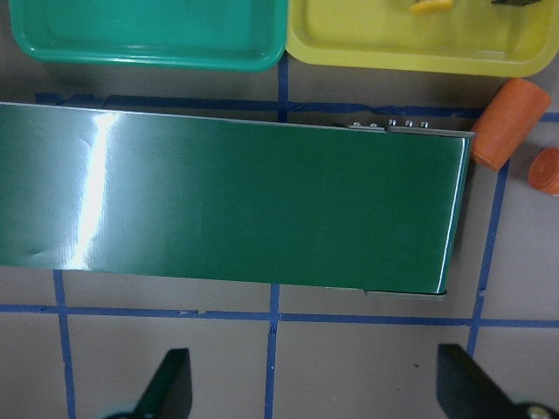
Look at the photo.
What forward advance puts the fingertips level with the yellow tray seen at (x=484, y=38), in centimetres? Just the number. -> 25.9
Would you say the yellow tray is left or right of the gripper? -> right
